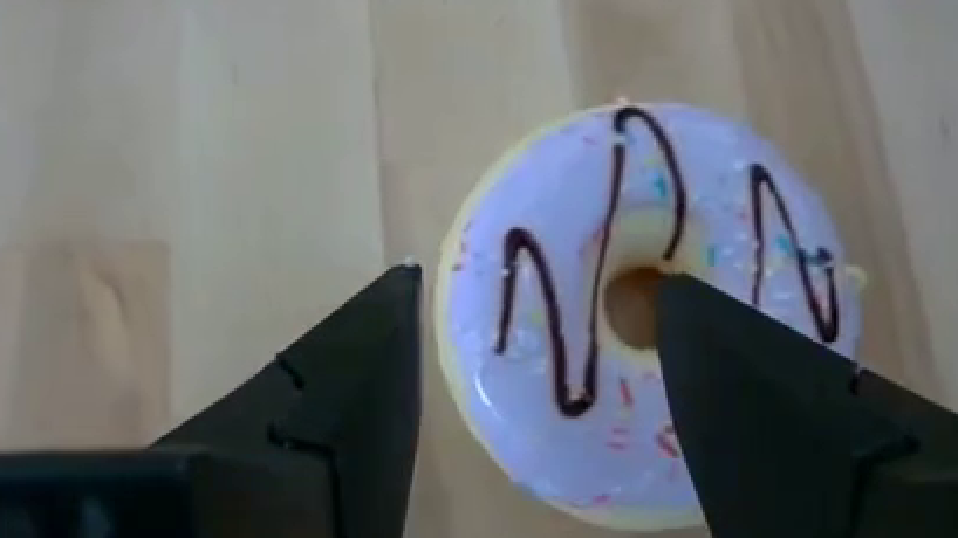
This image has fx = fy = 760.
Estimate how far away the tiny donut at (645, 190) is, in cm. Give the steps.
Actual span ≈ 7.9 cm
Edge pixels: (494, 457), (772, 149)
Span in pixels = √((772 - 494)² + (457 - 149)²) = 415 px
Distance from the camera = focal length · actual span / span in pixels = 760 · 7.9 / 415 = 14.5 cm
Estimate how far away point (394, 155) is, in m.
0.167
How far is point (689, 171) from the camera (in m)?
0.144
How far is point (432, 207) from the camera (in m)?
0.165
